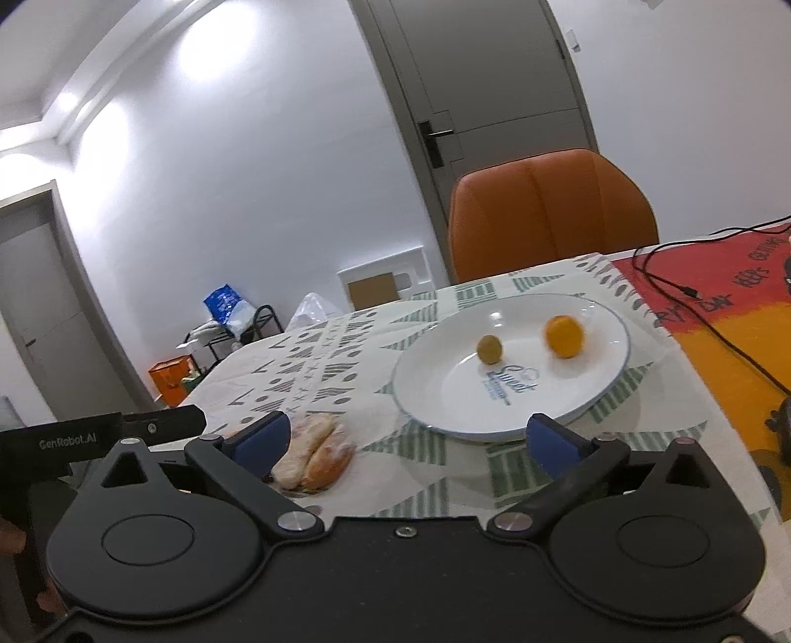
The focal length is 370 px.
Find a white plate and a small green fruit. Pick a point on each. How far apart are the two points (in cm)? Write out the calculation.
White plate: at (445, 390), depth ≈ 33.3 cm
Small green fruit: at (490, 349), depth ≈ 34.2 cm
Offset in the image plane ≈ 5.7 cm
Depth offset = 34.2 - 33.3 = 0.9 cm
Distance = √(offset in the image plane² + depth offset²) = √(5.7² + 0.9²) = 5.8 cm
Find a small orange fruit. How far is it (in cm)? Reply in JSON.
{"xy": [565, 337], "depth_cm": 29.7}
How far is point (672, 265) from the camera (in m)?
0.408
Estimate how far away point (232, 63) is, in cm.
141.1
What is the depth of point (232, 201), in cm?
176.0
